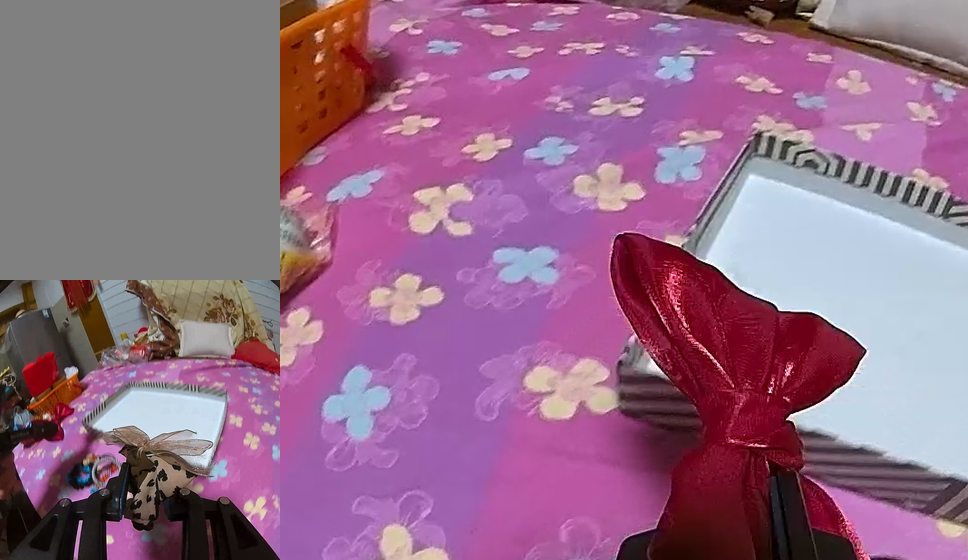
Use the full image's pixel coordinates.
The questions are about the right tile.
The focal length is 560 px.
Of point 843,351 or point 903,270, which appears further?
point 903,270

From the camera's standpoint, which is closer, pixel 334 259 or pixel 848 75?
pixel 334 259

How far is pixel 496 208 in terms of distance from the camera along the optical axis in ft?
1.15

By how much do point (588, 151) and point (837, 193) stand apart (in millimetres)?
185

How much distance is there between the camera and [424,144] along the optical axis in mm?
424

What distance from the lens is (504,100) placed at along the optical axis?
476 millimetres

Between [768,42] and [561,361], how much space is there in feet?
1.76

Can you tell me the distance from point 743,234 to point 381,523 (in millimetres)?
260

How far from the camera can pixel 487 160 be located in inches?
15.98

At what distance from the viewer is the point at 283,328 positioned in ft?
0.93

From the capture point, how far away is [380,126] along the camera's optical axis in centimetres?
45.0

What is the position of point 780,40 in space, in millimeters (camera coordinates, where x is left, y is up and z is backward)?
(-185, 313, -653)

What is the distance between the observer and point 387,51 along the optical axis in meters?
0.55

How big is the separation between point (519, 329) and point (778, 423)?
0.630 ft

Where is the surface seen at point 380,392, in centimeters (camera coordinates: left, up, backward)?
(12.3, -5.0, -25.6)

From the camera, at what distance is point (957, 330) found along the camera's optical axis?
29.2 cm

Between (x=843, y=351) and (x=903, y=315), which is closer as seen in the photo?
(x=843, y=351)

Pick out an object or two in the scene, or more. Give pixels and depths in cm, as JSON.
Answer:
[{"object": "shiny red bow", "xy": [731, 364], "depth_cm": 12.5}]
